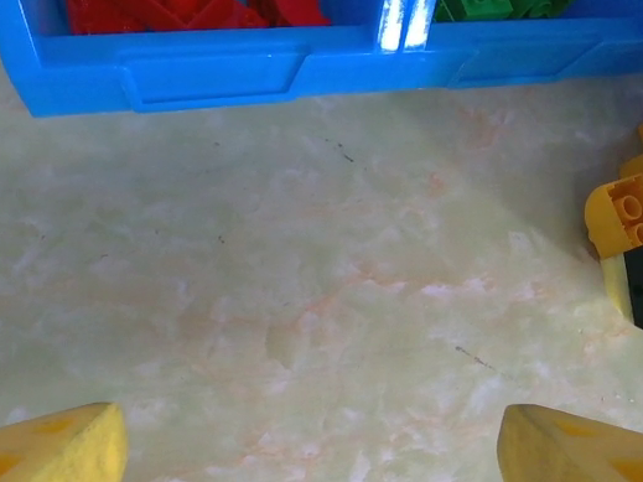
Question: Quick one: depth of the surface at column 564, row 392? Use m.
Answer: about 0.250 m

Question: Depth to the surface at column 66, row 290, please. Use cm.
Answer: about 20.3 cm

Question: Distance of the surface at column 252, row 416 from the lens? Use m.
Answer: about 0.208 m

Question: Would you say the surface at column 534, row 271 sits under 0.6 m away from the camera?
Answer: yes

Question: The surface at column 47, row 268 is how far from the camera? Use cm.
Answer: about 20.3 cm

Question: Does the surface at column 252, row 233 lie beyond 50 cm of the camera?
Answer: no

